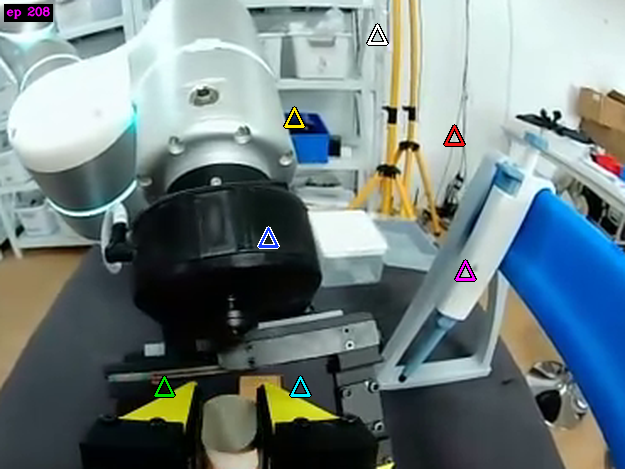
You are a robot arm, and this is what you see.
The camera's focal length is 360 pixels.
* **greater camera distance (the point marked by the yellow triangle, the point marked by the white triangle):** the point marked by the yellow triangle
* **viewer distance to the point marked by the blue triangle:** 10.4 centimeters
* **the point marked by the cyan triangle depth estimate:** 38.2 centimeters
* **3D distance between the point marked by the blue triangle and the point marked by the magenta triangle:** 18.5 centimeters
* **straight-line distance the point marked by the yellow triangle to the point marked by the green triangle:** 214.2 centimeters
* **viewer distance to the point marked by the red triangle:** 238.6 centimeters
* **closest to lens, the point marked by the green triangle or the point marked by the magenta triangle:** the point marked by the green triangle
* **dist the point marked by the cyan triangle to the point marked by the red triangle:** 243.9 centimeters
